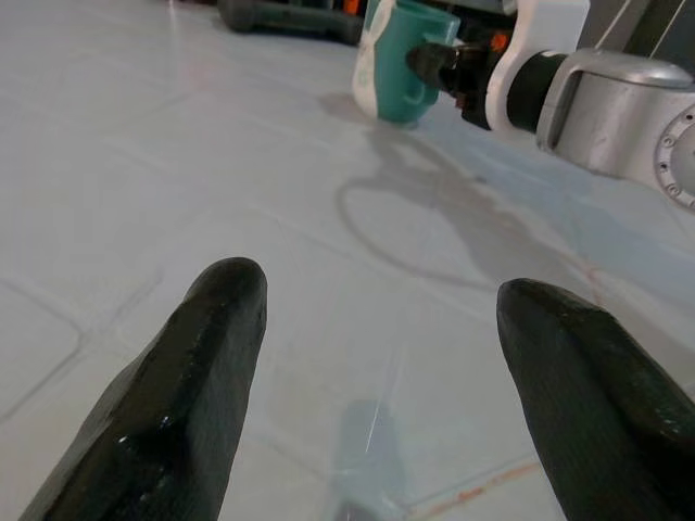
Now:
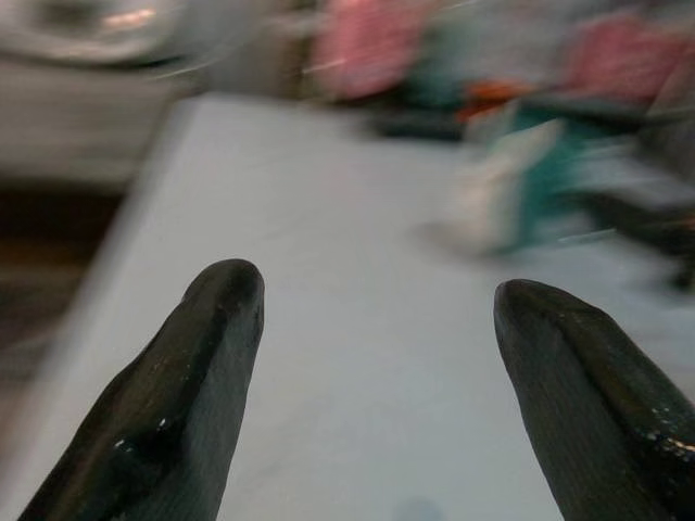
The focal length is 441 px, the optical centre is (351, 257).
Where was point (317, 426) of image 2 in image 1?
[145, 306]
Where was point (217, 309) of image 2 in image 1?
on the gripper
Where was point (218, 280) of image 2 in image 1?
on the gripper
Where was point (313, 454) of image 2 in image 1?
[137, 333]
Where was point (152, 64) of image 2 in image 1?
out of view
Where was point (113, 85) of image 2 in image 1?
out of view
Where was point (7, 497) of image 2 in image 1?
out of view
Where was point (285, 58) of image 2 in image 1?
out of view
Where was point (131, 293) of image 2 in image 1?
out of view
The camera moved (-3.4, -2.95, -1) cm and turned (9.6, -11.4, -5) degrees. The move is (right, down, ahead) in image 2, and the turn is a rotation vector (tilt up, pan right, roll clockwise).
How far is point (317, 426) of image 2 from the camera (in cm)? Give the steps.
Match in image 1: (145, 306)
Lens distortion: small
Corrected for the turn = (145, 306) rotated by (-9.6, 11.4, 5) degrees = (233, 363)
Parallax in x = 233 - 317 = -84 px
Pixels from centre = 233 - 351 = -118 px
Depth = (focal length × move right - pixels from centre × move ahead) / parallax = (441 × (-3.4) - (-118) × (-1)) / (-84) = (-1499.4 - 118) / (-84) = -1617.4 / (-84) = 19.3 cm
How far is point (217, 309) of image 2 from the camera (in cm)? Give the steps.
Match in image 1: it moves with the camera, so can't triangulate
Estimated depth ≈ 7.5 cm
